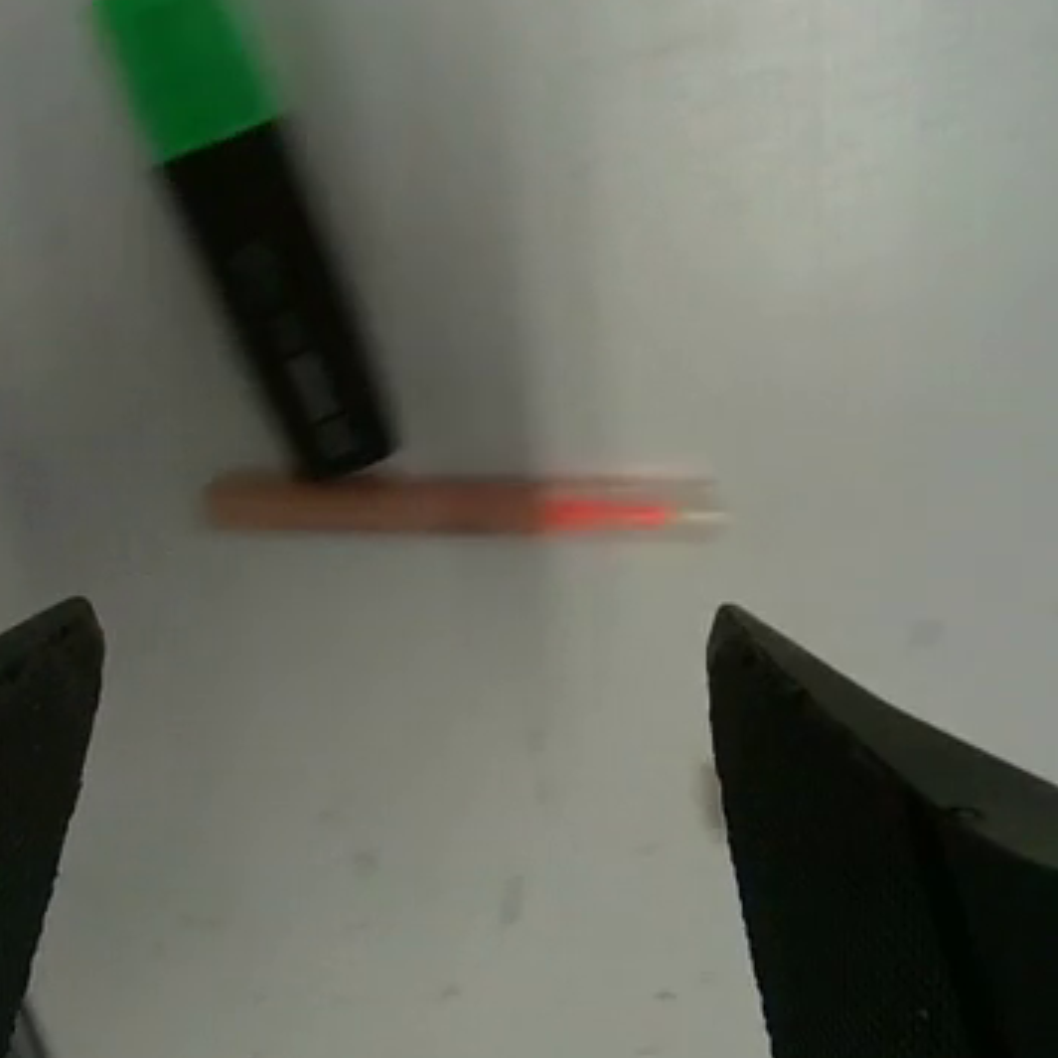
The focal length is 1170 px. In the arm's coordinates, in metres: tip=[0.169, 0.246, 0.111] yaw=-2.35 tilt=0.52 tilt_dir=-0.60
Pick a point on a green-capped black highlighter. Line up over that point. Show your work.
Green-capped black highlighter: pixel (168, 22)
Where the gripper would land: (472, 393)
Offset right in the picture ≈ -0.055 m
Offset up in the picture ≈ 0.073 m
Picture right, in the arm's axes = (cos(yaw), sin(yaw)) = (cos(-2.35), sin(-2.35)) = (-0.703, -0.711)
Picture up, in the arm's axes = (-sin(yaw), cos(yaw)) = (0.711, -0.703)
Move = offset right × picture right + offset up × picture up = -0.055 × (-0.703, -0.711) + 0.073 × (0.711, -0.703) = (0.091, -0.012) m
Goal = tip + move = (0.169, 0.246) + (0.091, -0.012) = (0.260, 0.234) m
Length of the move = √(0.091² + (-0.012)²) = 0.092 m
Lined up already (within 0.02 m)? 0.092 ≥ 0.02, so no
